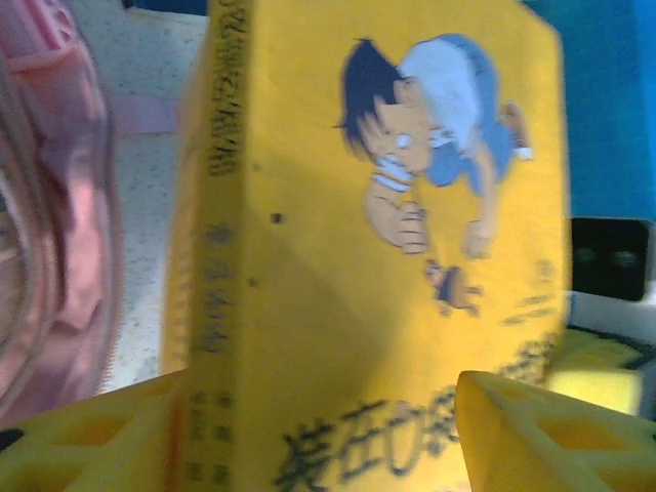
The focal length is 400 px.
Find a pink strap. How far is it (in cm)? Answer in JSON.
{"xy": [139, 115], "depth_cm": 28.2}
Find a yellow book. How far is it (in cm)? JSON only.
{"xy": [372, 250], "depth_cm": 9.2}
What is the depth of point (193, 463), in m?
0.07
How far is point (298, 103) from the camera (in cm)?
8.2
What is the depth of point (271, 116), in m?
0.08
